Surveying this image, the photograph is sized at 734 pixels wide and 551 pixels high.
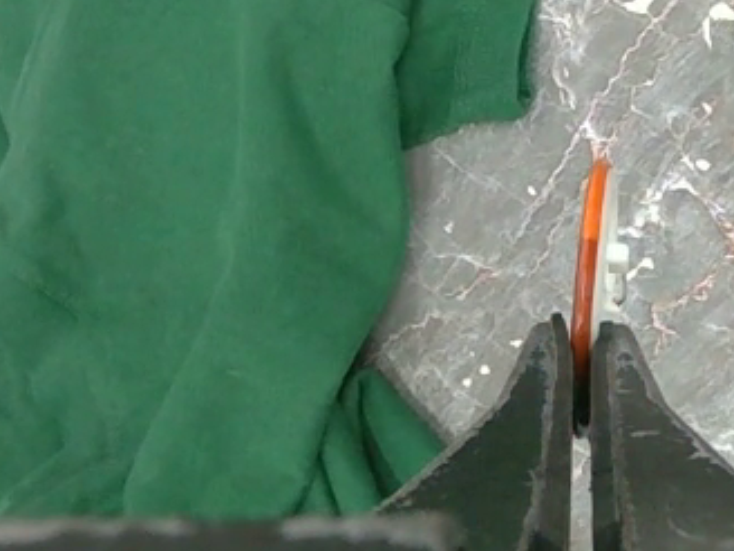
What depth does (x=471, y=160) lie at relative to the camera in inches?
11.67

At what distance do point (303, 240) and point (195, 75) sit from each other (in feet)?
0.25

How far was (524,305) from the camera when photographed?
28.4 centimetres

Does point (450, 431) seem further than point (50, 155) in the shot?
No

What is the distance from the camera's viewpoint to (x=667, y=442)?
94 millimetres

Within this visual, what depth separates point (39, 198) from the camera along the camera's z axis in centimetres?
36.1

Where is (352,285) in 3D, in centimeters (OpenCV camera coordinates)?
(-0.3, 0.3, 28.9)

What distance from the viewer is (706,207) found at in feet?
0.82

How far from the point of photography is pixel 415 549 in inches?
1.37

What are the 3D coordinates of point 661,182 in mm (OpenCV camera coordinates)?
(81, -26, 259)

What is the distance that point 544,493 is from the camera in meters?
0.08

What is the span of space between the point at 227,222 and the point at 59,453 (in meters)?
0.10

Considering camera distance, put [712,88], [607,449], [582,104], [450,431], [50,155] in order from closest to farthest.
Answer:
[607,449], [712,88], [582,104], [450,431], [50,155]

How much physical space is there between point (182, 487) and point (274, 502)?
2.7 centimetres

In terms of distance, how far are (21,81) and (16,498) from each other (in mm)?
145

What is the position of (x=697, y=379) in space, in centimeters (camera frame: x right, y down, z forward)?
(8.9, 2.9, 25.1)

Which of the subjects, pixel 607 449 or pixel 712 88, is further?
pixel 712 88

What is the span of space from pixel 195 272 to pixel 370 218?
6.5 centimetres

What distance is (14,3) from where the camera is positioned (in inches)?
15.69

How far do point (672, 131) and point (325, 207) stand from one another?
0.10 metres

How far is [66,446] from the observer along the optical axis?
351mm

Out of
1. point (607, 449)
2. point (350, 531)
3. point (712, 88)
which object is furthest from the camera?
point (712, 88)

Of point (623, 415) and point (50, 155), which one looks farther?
point (50, 155)
